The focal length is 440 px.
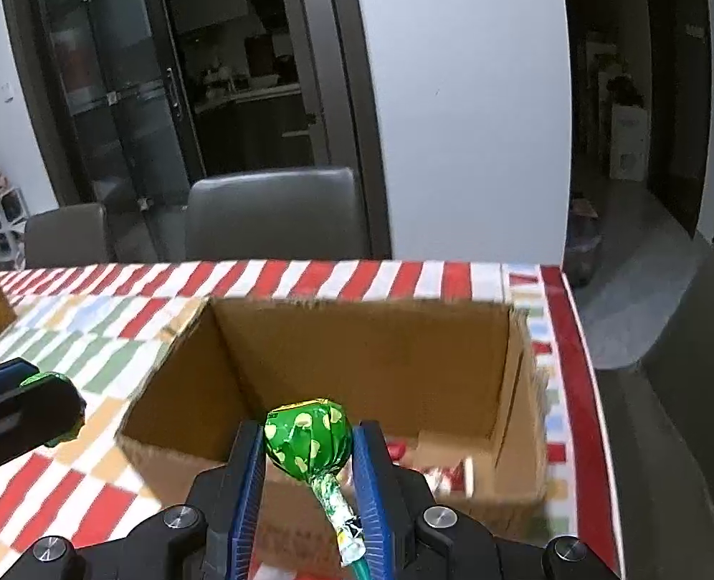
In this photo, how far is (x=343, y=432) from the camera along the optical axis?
0.383ft

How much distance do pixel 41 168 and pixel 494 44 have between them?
2.00 metres

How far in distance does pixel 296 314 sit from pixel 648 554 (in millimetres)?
581

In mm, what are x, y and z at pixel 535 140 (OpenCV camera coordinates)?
(543, -449, 1207)

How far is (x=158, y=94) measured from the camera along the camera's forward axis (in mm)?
1501

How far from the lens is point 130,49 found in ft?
4.60

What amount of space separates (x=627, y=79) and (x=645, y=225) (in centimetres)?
136.0

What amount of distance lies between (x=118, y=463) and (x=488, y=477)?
0.35 metres

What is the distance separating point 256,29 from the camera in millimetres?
3278

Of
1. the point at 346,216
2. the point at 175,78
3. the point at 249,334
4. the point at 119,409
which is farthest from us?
the point at 175,78

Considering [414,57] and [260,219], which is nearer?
[260,219]

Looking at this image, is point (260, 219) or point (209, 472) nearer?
point (209, 472)

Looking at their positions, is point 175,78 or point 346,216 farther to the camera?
point 175,78

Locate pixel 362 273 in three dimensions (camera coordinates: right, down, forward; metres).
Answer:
(0.008, -0.024, 0.651)

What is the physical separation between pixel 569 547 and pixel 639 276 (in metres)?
2.24

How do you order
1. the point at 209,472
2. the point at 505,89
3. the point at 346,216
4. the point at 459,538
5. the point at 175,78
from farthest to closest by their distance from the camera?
the point at 175,78 → the point at 505,89 → the point at 346,216 → the point at 209,472 → the point at 459,538

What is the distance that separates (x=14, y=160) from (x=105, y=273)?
1.65 metres

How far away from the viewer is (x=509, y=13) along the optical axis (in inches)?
39.99

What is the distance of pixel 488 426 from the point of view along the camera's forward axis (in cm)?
34.7

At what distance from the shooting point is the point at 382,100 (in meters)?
1.25

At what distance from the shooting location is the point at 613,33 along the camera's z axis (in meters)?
2.75

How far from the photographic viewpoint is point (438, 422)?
355mm

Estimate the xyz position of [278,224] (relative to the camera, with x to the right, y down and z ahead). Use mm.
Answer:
(-144, -121, 804)
